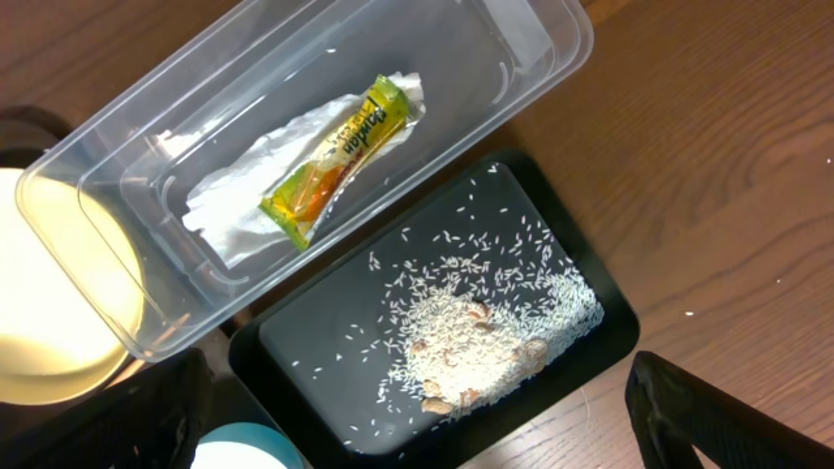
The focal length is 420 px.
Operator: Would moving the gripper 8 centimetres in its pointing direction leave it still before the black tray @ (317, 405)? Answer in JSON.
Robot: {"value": true}
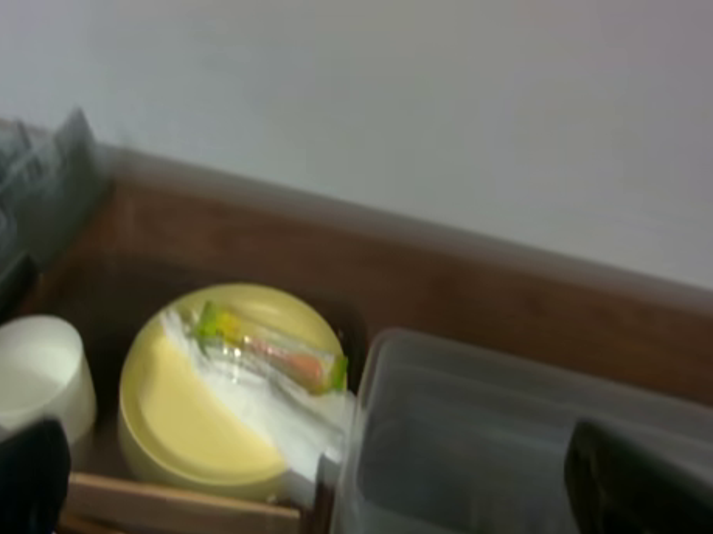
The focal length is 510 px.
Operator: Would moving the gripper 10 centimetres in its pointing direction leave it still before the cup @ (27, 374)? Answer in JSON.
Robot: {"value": true}
